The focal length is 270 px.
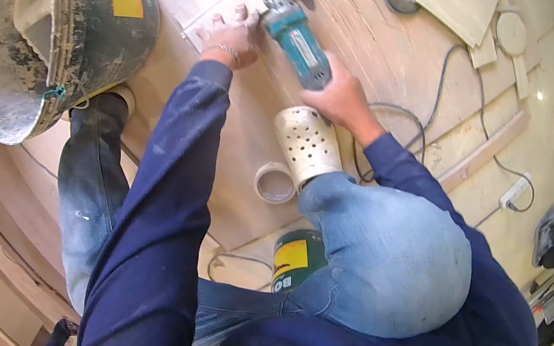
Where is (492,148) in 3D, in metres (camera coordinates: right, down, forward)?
(0.613, -0.056, 0.573)

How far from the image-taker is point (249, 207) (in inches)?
25.32

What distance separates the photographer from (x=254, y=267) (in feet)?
2.64

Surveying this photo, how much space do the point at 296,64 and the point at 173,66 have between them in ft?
0.89

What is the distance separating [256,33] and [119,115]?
320 millimetres

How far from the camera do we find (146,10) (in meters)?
0.38

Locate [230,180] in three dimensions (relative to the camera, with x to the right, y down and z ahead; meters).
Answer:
(-0.107, 0.019, 0.616)

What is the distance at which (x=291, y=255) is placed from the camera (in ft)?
2.02

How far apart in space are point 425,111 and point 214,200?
0.55 metres

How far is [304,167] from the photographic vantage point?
524 mm

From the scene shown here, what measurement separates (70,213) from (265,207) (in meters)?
0.43

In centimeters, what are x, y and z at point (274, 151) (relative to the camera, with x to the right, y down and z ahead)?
(-0.5, -4.8, 58.3)

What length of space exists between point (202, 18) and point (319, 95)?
10.86 inches

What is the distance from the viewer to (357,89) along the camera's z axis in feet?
1.32

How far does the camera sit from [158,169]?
22.3 cm

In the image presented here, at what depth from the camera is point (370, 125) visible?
15.21 inches

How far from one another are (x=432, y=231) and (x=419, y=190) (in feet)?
0.63

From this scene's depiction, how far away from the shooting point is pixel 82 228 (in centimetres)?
36.0
